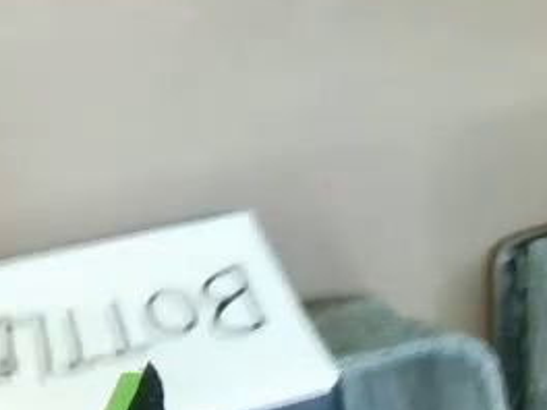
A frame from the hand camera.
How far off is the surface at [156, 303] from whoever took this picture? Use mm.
around 289 millimeters
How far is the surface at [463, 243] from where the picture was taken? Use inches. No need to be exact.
around 16 inches
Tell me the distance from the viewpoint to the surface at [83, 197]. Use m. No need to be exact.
around 0.32 meters
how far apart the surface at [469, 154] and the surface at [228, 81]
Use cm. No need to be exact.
around 14 centimeters
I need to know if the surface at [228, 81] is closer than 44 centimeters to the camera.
yes
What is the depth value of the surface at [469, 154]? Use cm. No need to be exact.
around 39 centimeters
